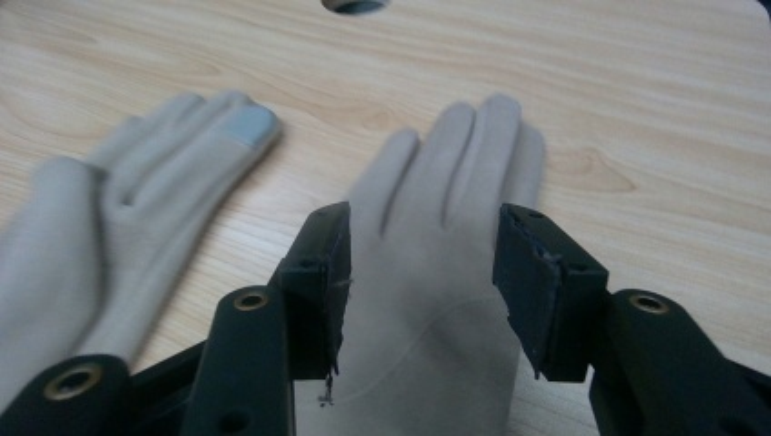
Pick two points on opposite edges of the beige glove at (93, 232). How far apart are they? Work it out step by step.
Real size: about 7.2 cm
Edges: (33, 194), (173, 284)
Apparent size = sqrt((173 - 33)^2 + (284 - 194)^2) = 166 px
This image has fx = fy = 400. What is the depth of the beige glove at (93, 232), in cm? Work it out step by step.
Depth = focal length * real size / apparent size = 400 * 7.2 / 166 = 17.3 cm
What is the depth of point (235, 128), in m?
0.191
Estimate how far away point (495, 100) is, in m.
0.202
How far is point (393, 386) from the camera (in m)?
0.115
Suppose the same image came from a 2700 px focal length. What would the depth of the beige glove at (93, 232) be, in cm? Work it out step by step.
Depth = focal length * real size / apparent size = 2700 * 7.2 / 166 = 117.1 cm
